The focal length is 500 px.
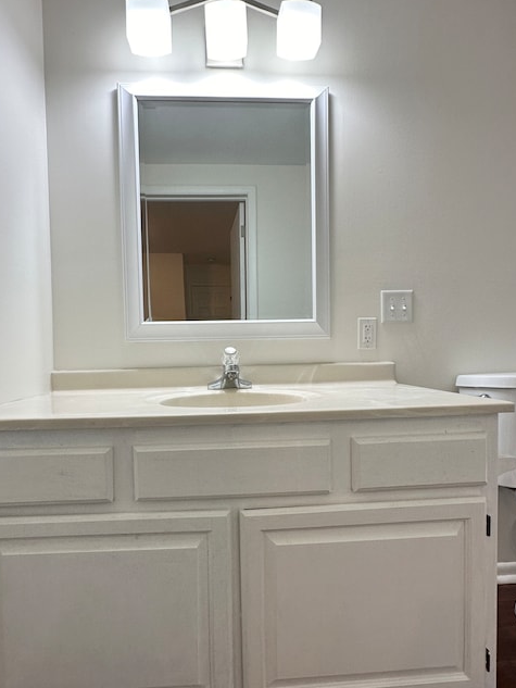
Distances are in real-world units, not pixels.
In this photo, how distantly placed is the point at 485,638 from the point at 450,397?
54 centimetres

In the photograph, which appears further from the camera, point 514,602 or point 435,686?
point 514,602

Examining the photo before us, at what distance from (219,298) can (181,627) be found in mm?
949

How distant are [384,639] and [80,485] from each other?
2.39ft

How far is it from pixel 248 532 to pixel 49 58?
4.93 feet

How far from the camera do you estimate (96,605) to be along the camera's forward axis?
0.99 metres

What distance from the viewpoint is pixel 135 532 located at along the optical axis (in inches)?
39.7

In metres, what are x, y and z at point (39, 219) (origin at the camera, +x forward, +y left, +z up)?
(1.48, 0.65, 0.37)

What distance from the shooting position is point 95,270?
1.58 metres

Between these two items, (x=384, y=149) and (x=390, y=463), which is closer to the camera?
(x=390, y=463)

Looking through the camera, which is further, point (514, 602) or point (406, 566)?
point (514, 602)

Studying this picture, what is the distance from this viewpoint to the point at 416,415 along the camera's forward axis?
1087 millimetres

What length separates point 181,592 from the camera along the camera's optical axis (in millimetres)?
1018

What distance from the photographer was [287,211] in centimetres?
165

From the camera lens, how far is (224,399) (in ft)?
4.77

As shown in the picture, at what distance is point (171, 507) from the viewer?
103cm

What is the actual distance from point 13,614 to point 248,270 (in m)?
1.12

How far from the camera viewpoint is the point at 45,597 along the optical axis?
3.22ft

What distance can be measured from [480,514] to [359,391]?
44 cm

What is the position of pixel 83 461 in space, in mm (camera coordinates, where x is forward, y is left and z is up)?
(996, 356, -239)

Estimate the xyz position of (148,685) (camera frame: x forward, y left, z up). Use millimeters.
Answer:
(1004, 228, -710)
